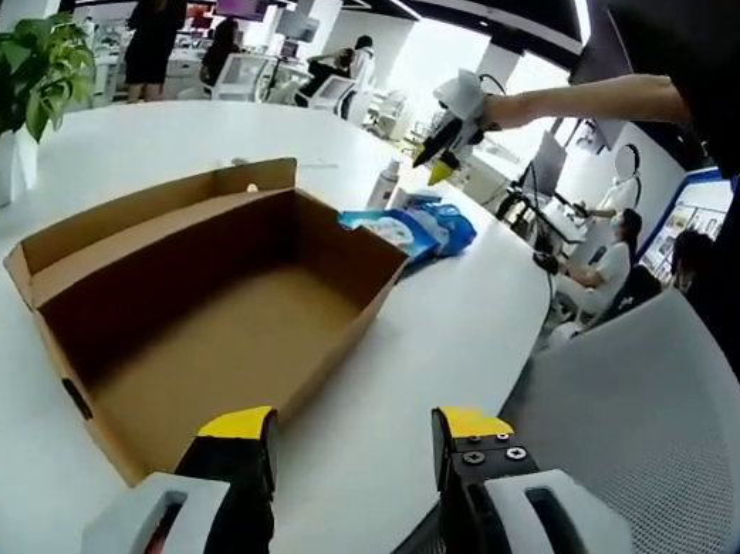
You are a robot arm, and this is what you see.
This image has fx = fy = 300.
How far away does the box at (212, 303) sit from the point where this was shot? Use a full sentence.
The box at (212, 303) sits 26.6 centimeters from the camera.
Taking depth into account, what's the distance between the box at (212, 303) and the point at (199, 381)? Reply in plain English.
Straight-line distance, the box at (212, 303) to the point at (199, 381): 8.7 centimeters.
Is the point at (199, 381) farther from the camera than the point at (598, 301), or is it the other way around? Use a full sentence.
Between the point at (598, 301) and the point at (199, 381), the one that lies farther from the camera is the point at (598, 301).
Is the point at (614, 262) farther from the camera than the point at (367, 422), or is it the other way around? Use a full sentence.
Checking the point at (614, 262) against the point at (367, 422), the farther from the camera turns out to be the point at (614, 262).
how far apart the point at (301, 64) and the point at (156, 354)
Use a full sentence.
Going straight from the point at (301, 64) to the point at (156, 354) covers 441.4 centimeters.
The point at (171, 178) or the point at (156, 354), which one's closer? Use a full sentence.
In the comparison between the point at (156, 354) and the point at (171, 178), the closer to the camera is the point at (156, 354).
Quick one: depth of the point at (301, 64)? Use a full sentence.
The estimated depth of the point at (301, 64) from the camera is 332.9 centimeters.
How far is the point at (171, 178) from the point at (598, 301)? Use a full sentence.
The distance from the point at (171, 178) to the point at (598, 301) is 212.3 centimeters.
